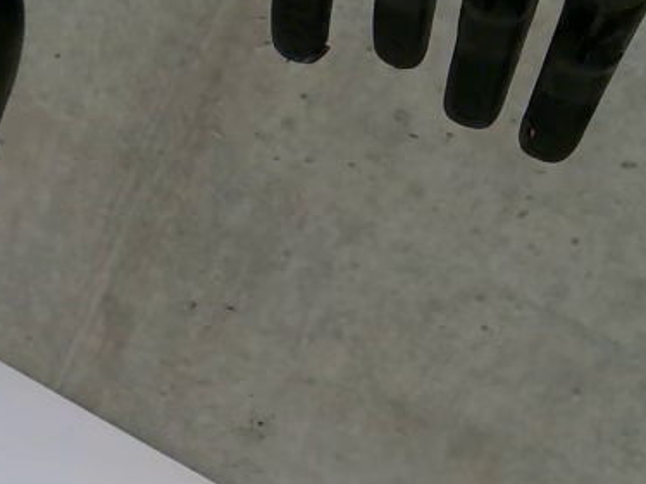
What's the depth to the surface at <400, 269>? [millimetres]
Around 640 mm.
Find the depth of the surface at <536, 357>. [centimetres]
It's 62.2 cm away.
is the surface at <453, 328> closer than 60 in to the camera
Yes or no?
Yes
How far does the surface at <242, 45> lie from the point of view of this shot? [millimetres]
That's 657 mm.
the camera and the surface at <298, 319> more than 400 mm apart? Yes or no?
Yes
